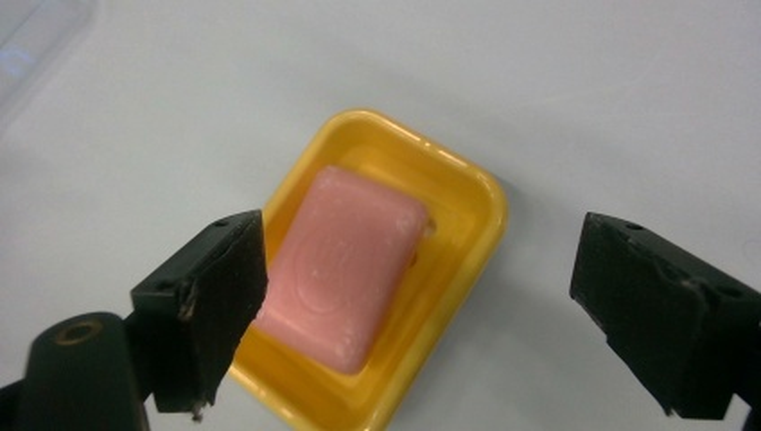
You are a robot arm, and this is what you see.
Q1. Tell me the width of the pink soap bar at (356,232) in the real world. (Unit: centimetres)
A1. 4.9 centimetres.

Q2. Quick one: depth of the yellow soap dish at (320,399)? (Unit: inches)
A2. 6.4 inches.

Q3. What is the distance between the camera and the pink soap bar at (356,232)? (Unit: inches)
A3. 6.2 inches.

